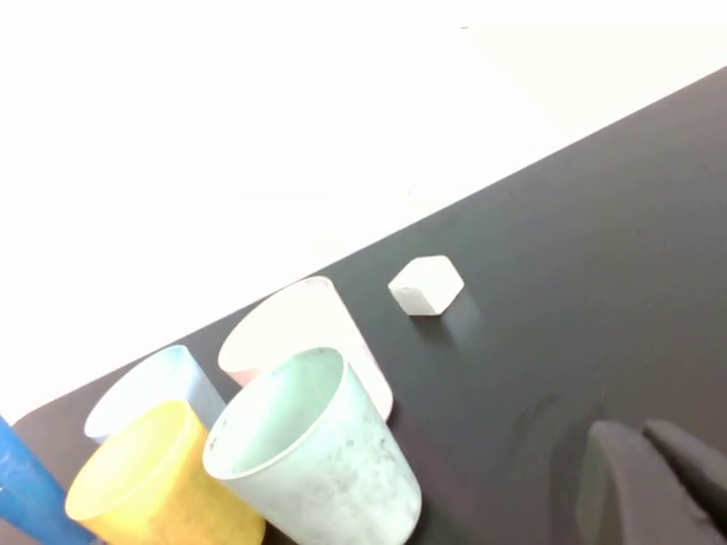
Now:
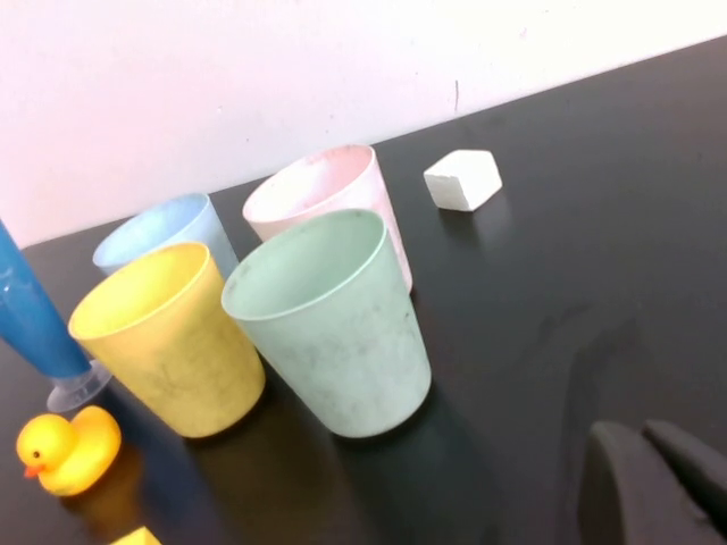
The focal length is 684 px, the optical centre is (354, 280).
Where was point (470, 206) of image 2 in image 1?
[436, 310]
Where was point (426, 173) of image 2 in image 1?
[390, 285]
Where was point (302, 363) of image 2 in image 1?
[289, 510]
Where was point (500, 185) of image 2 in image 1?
[462, 285]
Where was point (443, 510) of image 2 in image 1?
out of view
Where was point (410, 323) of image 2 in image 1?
[388, 447]
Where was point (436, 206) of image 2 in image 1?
[406, 313]
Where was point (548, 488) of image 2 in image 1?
out of view
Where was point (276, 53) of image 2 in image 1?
[237, 192]
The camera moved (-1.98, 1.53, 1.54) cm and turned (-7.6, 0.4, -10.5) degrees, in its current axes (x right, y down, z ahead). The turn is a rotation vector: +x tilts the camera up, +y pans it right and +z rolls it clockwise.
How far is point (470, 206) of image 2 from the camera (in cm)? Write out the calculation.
Match in image 1: (436, 310)
Lens distortion: small
Corrected for the turn = (436, 310) rotated by (7.6, -0.4, 10.5) degrees = (433, 234)
Parallax in x = 433 - 470 = -37 px
Pixels from centre = 433 - 354 = 79 px
Depth = (focal length * move right - pixels from centre * move ahead) / parallax = (684 * (-1.98) - 79 * 1.54) / (-37) = (-1354.32 - 121.66) / (-37) = -1475.98 / (-37) = 39.9 cm
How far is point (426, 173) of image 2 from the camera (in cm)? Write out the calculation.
Match in image 1: (390, 285)
Lens distortion: small
Corrected for the turn = (390, 285) rotated by (7.6, -0.4, 10.5) degrees = (392, 200)
Parallax in x = 392 - 426 = -34 px
Pixels from centre = 392 - 354 = 38 px
Depth = (focal length * move right - pixels from centre * move ahead) / parallax = (684 * (-1.98) - 38 * 1.54) / (-34) = (-1354.32 - 58.52) / (-34) = -1412.84 / (-34) = 41.6 cm
